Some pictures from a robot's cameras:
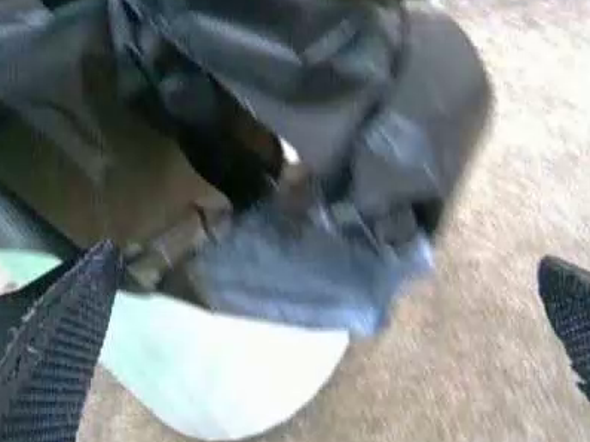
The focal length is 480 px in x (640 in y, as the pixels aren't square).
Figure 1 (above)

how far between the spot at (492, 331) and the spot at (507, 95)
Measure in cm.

18.8

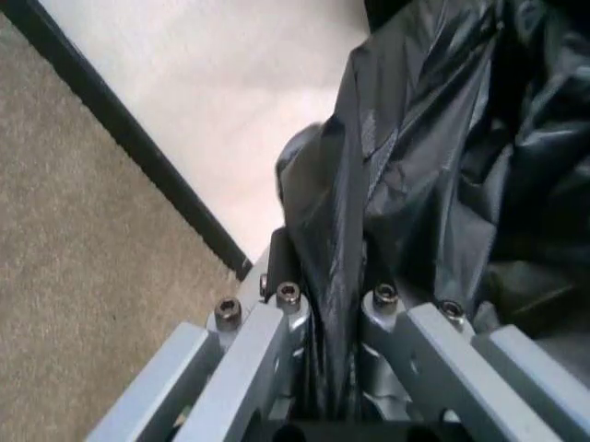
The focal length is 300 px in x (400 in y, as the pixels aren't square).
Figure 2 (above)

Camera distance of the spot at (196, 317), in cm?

56.2

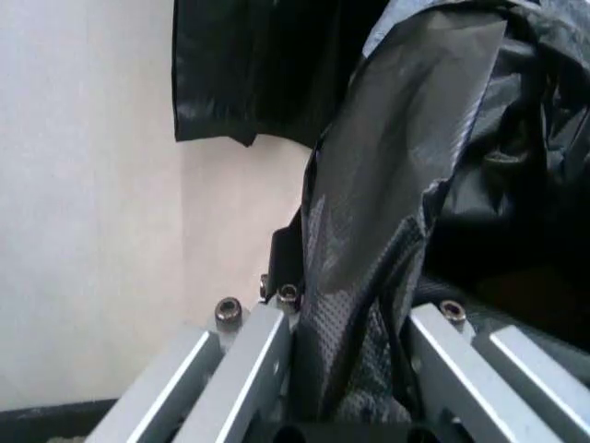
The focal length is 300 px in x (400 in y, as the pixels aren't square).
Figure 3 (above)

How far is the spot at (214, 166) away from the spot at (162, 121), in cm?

7.3

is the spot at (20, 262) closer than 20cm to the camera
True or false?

False.

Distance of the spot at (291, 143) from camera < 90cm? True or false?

True.

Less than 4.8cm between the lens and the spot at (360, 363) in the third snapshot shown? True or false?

False.

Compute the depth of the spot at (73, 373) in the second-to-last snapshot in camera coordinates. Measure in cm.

37.6

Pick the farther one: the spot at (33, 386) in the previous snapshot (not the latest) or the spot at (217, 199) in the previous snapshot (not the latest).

spot at (217, 199) in the previous snapshot (not the latest)

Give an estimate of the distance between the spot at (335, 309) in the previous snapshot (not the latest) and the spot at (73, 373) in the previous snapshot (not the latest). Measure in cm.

42.8

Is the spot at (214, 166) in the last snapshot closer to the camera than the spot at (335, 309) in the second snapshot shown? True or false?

False.

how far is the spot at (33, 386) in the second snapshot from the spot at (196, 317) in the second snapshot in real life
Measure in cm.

25.2

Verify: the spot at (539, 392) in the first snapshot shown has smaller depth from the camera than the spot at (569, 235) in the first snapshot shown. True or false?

True.

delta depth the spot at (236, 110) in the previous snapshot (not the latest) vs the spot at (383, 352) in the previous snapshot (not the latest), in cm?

33.0

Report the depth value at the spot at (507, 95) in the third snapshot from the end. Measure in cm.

45.8

